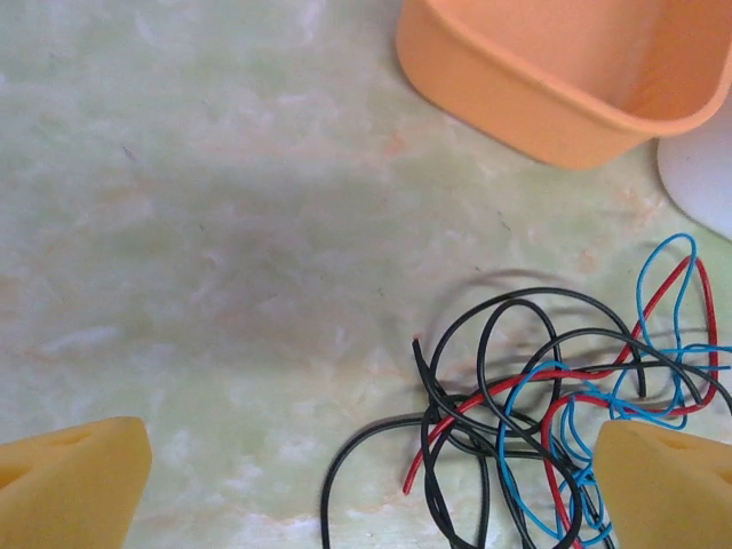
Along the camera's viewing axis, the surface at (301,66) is 240 millimeters out.
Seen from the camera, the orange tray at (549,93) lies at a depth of 189 millimeters.
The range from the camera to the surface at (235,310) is 205 millimeters.
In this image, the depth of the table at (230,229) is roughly 213 millimeters.
